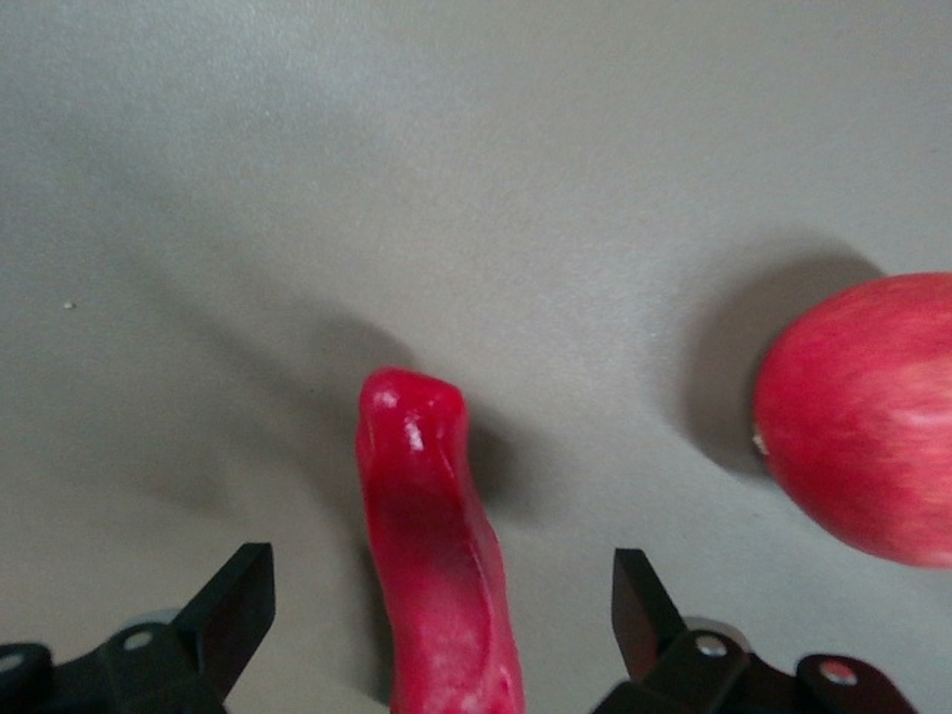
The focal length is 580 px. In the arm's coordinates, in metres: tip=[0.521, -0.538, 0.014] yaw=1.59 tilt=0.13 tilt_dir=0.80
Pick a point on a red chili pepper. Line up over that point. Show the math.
Red chili pepper: at (438, 557)
Going straight down, the gripper lands at: (444, 581)
Offset right in the picture ≈ -0.002 m
Offset up in the picture ≈ 0.019 m
Picture right, in the arm's axes = (cos(yaw), sin(yaw)) = (cos(1.59), sin(1.59)) = (-0.019, 1.000)
Picture up, in the arm's axes = (-sin(yaw), cos(yaw)) = (-1.000, -0.019)
Move = offset right · picture right + offset up · picture up = -0.002 · (-0.019, 1.000) + 0.019 · (-1.000, -0.019) = (-0.019, -0.002) m
Goal = tip + move = (0.521, -0.538) + (-0.019, -0.002) = (0.502, -0.540) m
Length of the move = √((-0.019)² + (-0.002)²) = 0.019 m
Lined up to begin with (within 0.02 m)? 0.019 < 0.02, so yes
